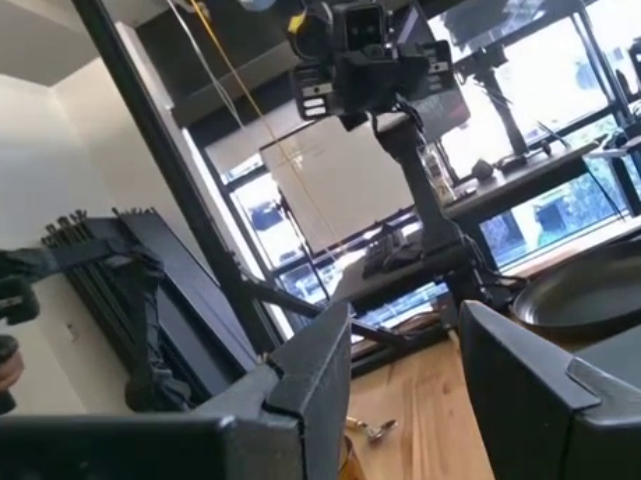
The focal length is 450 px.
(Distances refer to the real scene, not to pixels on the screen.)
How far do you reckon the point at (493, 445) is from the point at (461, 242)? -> about 0.68 meters
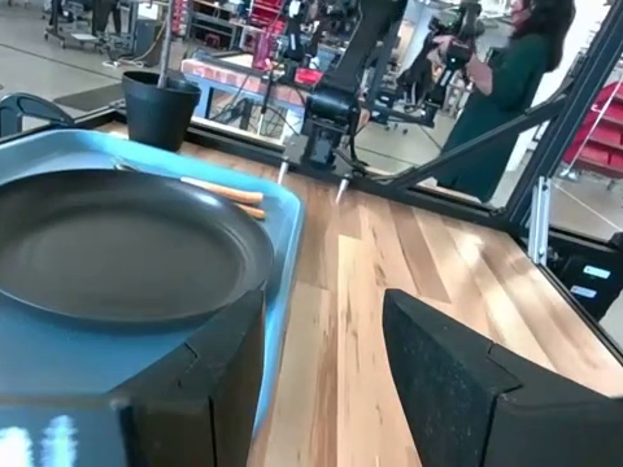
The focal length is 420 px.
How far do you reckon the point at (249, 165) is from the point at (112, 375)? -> about 0.50 meters
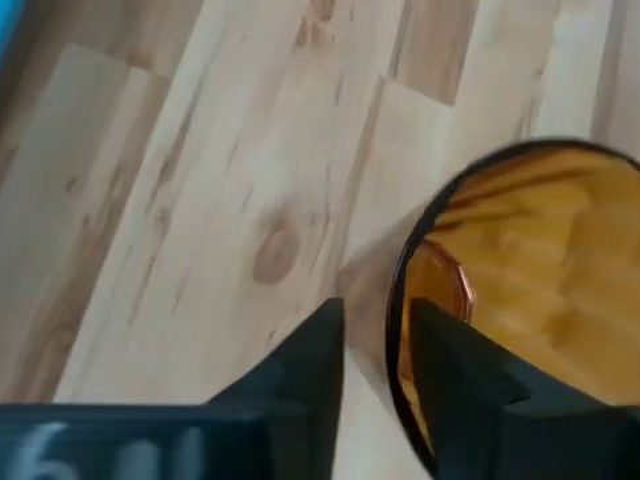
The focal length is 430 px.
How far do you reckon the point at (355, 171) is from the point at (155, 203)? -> about 0.09 meters
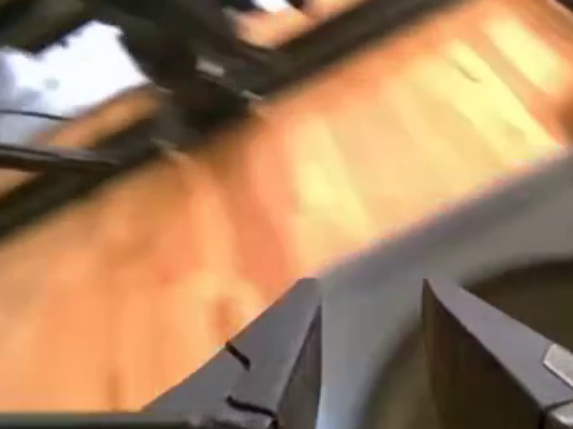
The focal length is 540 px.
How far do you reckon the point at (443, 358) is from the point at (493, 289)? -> about 0.26 meters
